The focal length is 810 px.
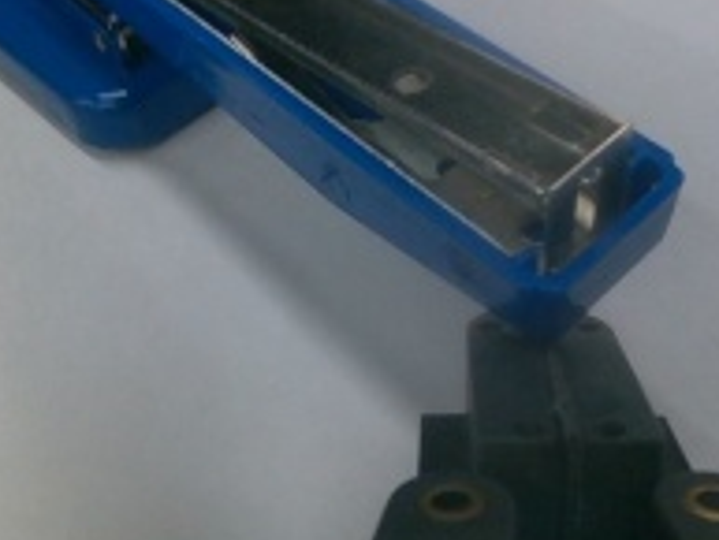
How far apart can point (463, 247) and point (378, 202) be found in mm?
15

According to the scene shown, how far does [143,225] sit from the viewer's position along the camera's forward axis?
13.8 cm

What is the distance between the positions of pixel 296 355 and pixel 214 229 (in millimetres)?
27

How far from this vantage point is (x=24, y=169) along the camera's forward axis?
14.6 cm

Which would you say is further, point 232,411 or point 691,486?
point 232,411

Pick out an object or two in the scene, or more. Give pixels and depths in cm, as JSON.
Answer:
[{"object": "stapler", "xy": [363, 80], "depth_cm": 10.3}]

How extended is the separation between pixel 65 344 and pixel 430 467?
72mm

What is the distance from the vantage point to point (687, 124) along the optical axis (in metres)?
0.138

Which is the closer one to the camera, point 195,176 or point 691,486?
point 691,486

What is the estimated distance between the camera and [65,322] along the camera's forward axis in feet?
0.423

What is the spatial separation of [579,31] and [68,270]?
100 millimetres

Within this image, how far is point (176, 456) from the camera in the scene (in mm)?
115

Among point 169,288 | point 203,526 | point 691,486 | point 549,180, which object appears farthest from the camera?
point 169,288

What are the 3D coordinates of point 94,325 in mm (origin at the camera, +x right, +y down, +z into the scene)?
(-39, 9, 128)

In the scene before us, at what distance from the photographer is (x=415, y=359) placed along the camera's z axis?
4.70 inches

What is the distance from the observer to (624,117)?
0.141 m

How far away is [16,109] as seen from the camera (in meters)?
0.154

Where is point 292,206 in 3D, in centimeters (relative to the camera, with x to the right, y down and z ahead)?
(-1.0, -1.0, 13.7)
